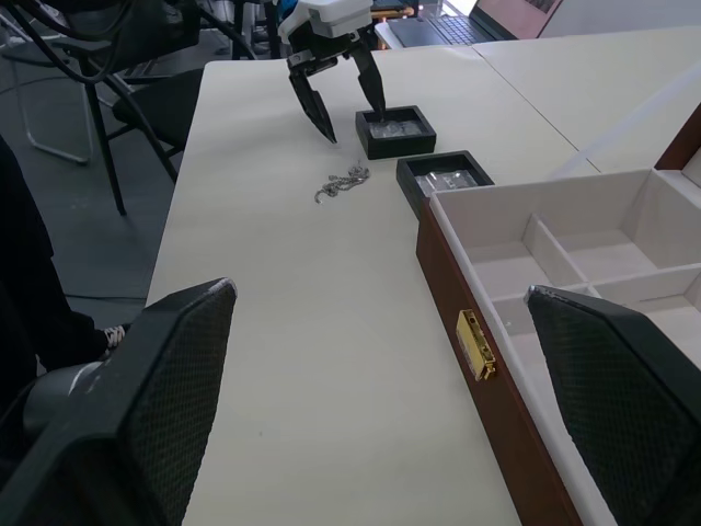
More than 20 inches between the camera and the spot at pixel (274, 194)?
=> no
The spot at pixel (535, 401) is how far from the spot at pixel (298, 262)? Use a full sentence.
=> A string stretched from the spot at pixel (298, 262) to the spot at pixel (535, 401) would measure 7.6 inches.
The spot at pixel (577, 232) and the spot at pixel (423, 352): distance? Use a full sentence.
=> Measured in 3D, the distance from the spot at pixel (577, 232) to the spot at pixel (423, 352) is 6.4 inches.
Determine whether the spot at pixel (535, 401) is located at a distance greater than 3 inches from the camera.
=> yes
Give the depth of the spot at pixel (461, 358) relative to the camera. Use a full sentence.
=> The camera sees the spot at pixel (461, 358) at a depth of 9.7 inches.
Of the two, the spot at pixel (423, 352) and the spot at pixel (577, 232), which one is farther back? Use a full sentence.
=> Of the pair the spot at pixel (423, 352) and the spot at pixel (577, 232), the one farther out is the spot at pixel (577, 232).
